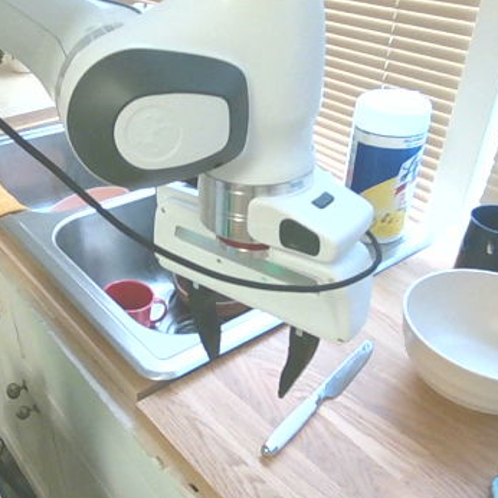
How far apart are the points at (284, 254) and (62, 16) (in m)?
0.229
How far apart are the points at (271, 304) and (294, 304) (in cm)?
2.3
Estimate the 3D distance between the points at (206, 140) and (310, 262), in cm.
12.0
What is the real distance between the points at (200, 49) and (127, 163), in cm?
7.8
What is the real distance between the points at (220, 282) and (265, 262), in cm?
5.6
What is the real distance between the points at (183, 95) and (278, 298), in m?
0.190
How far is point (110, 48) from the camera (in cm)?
32.5
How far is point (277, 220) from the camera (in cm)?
39.5
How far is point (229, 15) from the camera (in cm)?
32.9
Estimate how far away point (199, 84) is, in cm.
32.3
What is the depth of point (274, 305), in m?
0.461
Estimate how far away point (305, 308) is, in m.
0.440
